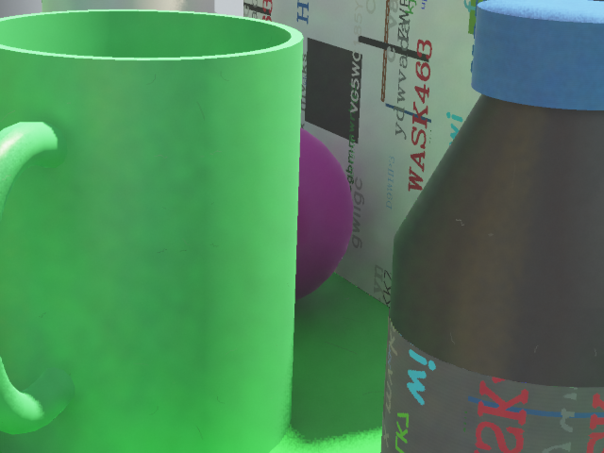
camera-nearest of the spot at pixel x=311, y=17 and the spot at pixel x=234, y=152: spot at pixel x=234, y=152
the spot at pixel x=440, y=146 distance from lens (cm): 37.4
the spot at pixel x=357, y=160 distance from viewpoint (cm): 42.1
